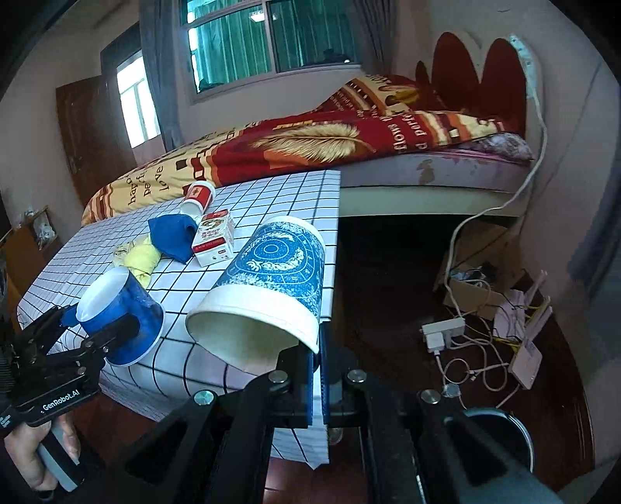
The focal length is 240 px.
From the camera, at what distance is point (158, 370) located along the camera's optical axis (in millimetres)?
185

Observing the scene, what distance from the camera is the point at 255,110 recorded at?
167.6cm

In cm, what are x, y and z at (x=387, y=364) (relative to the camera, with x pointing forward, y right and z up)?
(59.5, 20.5, -26.7)

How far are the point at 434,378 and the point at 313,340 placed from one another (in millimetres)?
607

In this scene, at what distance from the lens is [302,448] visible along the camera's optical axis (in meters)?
0.26

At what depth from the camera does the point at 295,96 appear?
1.59 metres

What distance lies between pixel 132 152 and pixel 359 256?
114.03 inches

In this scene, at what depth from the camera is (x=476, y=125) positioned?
488mm

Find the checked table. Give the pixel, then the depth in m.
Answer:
[271,201], 0.449 m

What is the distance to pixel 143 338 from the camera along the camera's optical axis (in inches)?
5.75

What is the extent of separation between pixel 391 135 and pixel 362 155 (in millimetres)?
101

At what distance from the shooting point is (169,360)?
0.19 meters

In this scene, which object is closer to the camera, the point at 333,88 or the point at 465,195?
the point at 465,195

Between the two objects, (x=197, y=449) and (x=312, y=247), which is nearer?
(x=197, y=449)

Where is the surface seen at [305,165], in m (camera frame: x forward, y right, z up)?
(0.576, -0.020, 0.264)

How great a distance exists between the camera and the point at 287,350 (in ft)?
0.31

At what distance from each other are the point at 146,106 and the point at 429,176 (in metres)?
2.95

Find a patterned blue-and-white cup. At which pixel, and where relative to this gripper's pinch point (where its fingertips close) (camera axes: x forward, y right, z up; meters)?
[271,283], offset (-0.028, -0.019, 0.030)

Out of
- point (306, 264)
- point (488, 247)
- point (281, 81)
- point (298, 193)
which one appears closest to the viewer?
point (306, 264)
